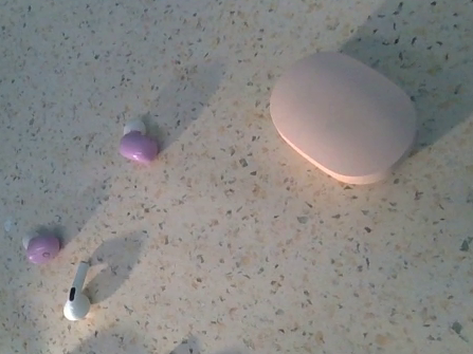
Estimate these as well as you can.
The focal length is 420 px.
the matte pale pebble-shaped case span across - 4 centimeters
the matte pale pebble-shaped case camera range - 16 centimeters
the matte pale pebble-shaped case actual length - 6 centimeters
